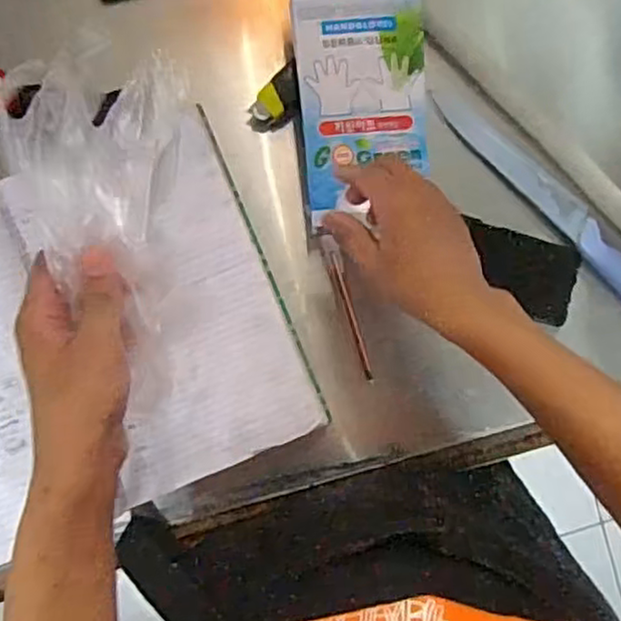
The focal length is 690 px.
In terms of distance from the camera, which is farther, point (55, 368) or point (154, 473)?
point (154, 473)

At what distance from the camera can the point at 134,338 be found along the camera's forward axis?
0.422 metres

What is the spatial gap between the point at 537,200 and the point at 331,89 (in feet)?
0.705

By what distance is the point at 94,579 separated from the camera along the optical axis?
40.5cm

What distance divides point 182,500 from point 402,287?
288 millimetres

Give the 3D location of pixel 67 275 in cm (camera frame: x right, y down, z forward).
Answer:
(-14.8, -2.2, 42.0)

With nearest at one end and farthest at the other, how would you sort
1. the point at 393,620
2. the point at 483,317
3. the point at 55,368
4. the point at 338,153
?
the point at 393,620 < the point at 55,368 < the point at 483,317 < the point at 338,153

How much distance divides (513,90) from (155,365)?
43.8 cm

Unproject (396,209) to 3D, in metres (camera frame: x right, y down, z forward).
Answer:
(0.063, -0.075, 0.505)

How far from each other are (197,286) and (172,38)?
0.791 ft

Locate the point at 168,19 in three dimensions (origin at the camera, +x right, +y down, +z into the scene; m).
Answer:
(-0.133, -0.271, 0.634)

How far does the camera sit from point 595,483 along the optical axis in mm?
445

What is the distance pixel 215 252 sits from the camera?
59.4cm

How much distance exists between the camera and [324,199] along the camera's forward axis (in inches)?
23.56

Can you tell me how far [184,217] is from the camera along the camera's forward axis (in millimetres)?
586

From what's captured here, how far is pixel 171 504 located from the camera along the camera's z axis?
618 millimetres

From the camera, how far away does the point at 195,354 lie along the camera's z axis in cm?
60.0

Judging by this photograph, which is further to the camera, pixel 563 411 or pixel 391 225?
pixel 391 225

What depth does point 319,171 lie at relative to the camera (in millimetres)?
594

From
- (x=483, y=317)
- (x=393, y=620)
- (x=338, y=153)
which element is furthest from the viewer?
(x=338, y=153)

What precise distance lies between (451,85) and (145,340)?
0.388 meters

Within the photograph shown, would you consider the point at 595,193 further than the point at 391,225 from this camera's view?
Yes

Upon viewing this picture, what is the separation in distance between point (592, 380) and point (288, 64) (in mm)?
377
